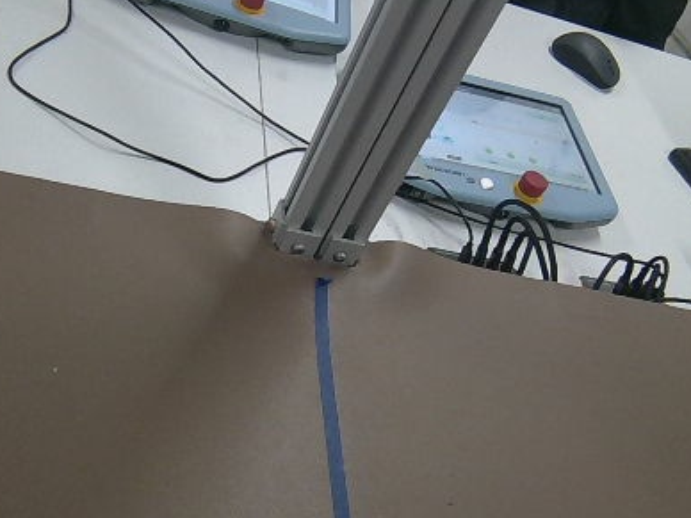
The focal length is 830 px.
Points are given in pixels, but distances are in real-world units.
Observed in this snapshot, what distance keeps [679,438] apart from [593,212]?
0.359m

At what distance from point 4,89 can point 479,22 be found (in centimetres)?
48.3

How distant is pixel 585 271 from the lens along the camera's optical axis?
0.901 m

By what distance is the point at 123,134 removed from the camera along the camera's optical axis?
30.90 inches

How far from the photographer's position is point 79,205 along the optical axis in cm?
55.1

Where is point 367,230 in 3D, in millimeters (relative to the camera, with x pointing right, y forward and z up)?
(15, 589, 20)

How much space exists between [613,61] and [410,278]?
2.486ft

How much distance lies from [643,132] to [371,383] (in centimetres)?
78.2

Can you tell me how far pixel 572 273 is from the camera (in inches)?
34.94

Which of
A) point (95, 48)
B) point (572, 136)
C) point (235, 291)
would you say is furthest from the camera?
point (572, 136)

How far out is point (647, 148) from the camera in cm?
115.2

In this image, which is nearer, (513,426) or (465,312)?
(513,426)

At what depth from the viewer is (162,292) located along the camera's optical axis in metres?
0.529

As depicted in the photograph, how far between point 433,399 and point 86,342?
0.231m

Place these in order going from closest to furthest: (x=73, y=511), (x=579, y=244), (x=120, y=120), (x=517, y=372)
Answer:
(x=73, y=511) < (x=517, y=372) < (x=120, y=120) < (x=579, y=244)

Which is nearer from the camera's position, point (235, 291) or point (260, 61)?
point (235, 291)

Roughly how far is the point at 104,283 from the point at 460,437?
0.252m

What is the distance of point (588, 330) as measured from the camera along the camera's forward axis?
668 mm

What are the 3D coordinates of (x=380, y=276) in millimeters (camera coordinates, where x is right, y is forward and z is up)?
(25, 617, -13)

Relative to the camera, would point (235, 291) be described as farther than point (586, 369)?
No

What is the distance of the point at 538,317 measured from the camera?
657 millimetres

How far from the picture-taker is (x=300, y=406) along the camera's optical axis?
51.0 centimetres

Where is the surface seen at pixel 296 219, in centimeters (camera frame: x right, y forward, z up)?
(-3.4, 57.2, 2.7)
